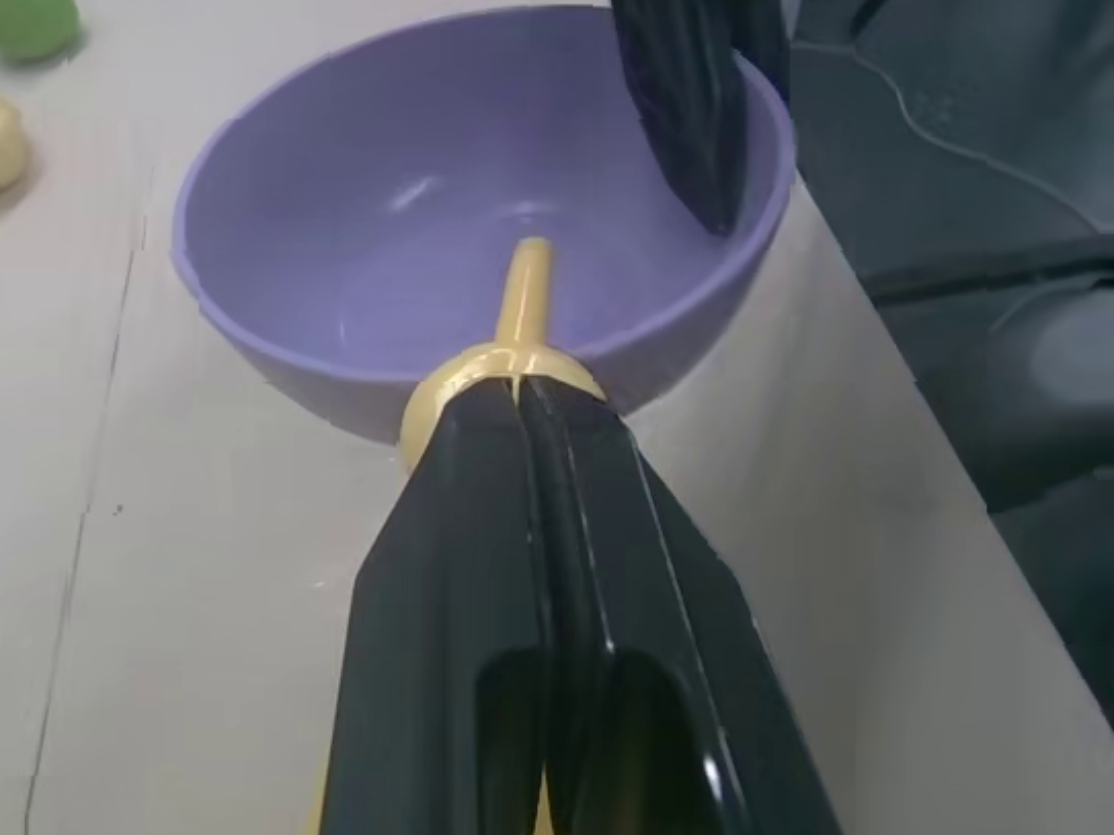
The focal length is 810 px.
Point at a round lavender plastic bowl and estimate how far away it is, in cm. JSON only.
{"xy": [349, 216], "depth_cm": 22.5}
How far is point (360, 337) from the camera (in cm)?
20.8
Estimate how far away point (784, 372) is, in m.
0.34
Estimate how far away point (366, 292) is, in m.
0.22
